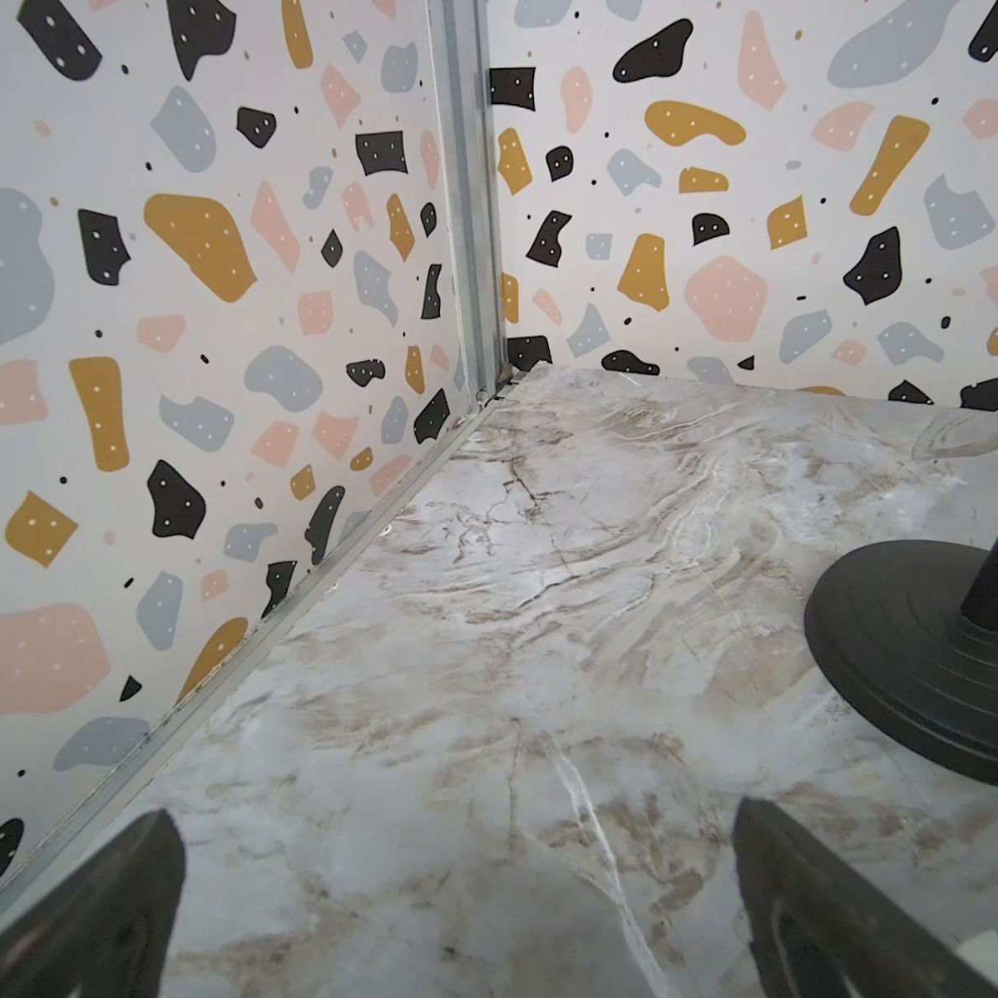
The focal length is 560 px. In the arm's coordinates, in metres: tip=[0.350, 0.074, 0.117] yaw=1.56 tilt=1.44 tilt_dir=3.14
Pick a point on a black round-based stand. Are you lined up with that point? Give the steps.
Black round-based stand: at (992, 683)
Spot straight below the gripper: below the picture
Offset right in the picture ≈ 0.188 m
Offset up in the picture ≈ 0.084 m
Picture right, in the arm's axes = (cos(yaw), sin(yaw)) = (cos(1.56), sin(1.56)) = (0.011, 1.000)
Picture up, in the arm's axes = (-sin(yaw), cos(yaw)) = (-1.000, 0.011)
Move = offset right * picture right + offset up * picture up = 0.188 * (0.011, 1.000) + 0.084 * (-1.000, 0.011) = (-0.082, 0.189) m
Target = tip + move = (0.350, 0.074) + (-0.082, 0.189) = (0.268, 0.263) m
Distance to move = sqrt((-0.082)^2 + 0.189^2) = 0.206 m
Lined up (within 0.02 m)? 0.206 >= 0.02, so no
